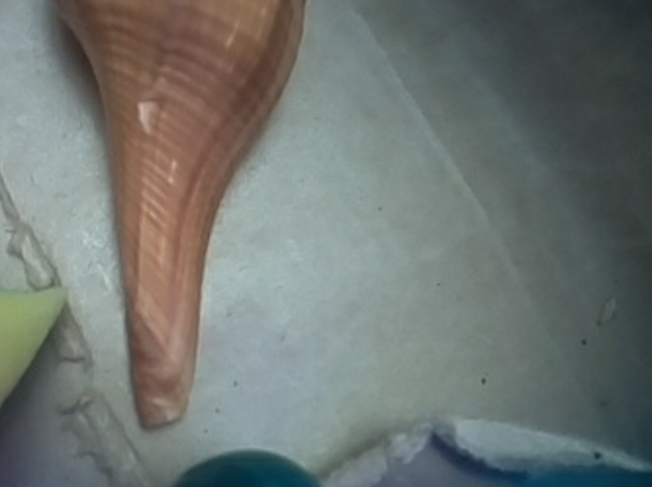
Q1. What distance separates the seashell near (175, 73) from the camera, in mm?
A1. 74 mm

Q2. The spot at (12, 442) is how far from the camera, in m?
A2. 0.077 m

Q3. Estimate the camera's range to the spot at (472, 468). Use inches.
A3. 3.7 in

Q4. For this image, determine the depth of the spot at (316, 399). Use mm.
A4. 90 mm

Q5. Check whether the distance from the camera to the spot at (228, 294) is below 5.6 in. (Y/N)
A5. Y

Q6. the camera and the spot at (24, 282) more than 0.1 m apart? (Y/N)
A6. N

